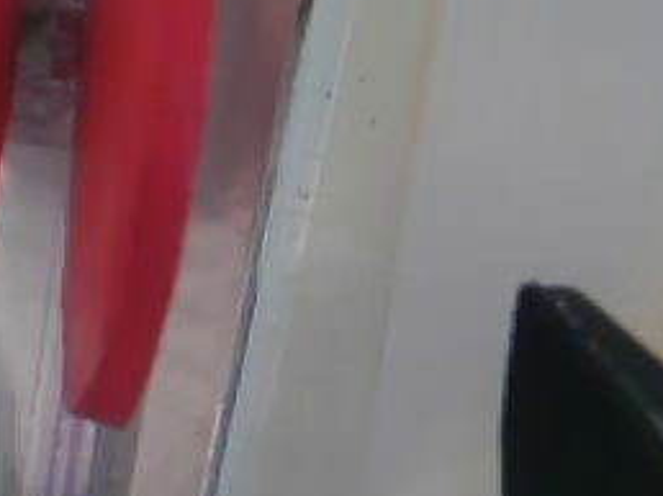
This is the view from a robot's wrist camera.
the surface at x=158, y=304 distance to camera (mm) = 148
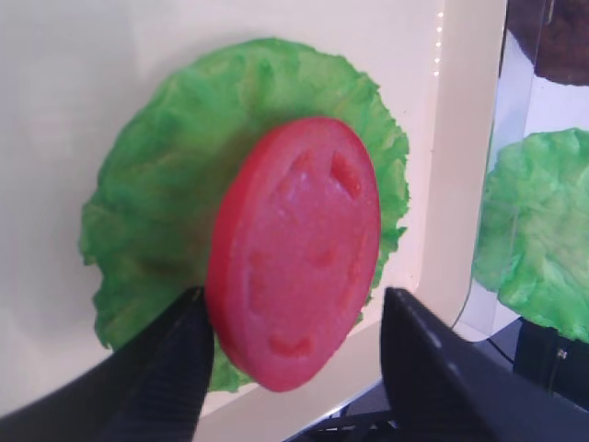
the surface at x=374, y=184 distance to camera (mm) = 145
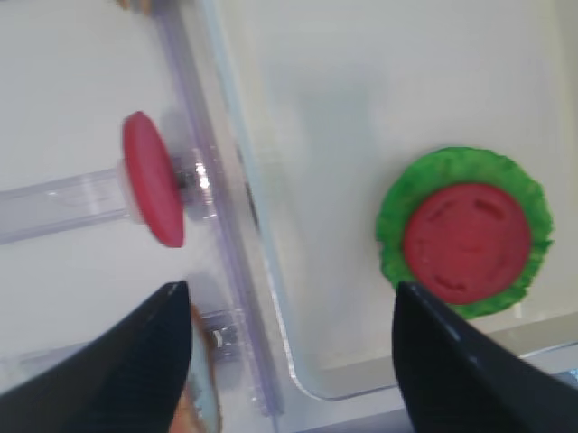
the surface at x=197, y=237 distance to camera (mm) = 309
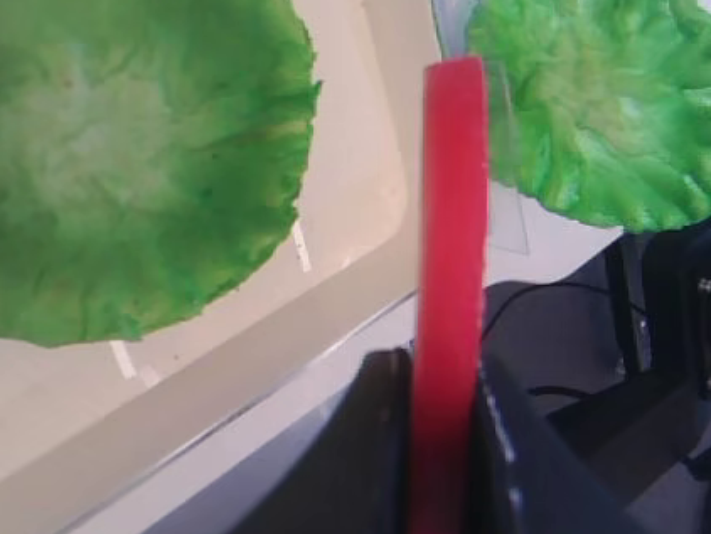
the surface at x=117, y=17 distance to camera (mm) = 208
